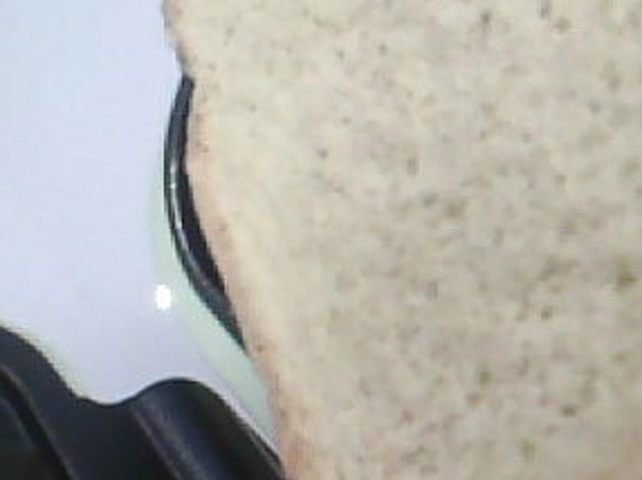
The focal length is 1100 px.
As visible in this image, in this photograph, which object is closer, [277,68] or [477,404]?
[477,404]

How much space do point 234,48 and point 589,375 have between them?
7.9cm

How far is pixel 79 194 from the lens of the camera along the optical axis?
1.107 ft

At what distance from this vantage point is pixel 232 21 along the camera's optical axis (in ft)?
0.509

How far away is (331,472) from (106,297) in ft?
0.686

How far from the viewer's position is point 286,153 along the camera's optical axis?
0.144 metres

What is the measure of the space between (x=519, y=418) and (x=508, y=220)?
0.065 ft

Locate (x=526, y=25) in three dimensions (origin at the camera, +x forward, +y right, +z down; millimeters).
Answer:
(113, 21, -22)

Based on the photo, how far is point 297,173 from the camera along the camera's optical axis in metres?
0.142

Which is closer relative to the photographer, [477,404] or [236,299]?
[477,404]

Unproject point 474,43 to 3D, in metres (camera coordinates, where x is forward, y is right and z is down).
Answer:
(0.119, 0.016, -0.021)

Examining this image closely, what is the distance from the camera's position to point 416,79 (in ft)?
0.412

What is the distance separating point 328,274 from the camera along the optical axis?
0.440 feet

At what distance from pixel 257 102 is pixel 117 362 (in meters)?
0.184

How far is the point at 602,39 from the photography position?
0.104 meters

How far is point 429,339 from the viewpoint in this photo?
116 mm

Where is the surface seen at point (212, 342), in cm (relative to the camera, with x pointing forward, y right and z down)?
(18.3, -1.8, 1.7)

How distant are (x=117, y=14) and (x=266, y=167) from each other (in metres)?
0.188

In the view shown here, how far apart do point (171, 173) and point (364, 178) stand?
0.070 meters

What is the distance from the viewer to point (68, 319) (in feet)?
1.124
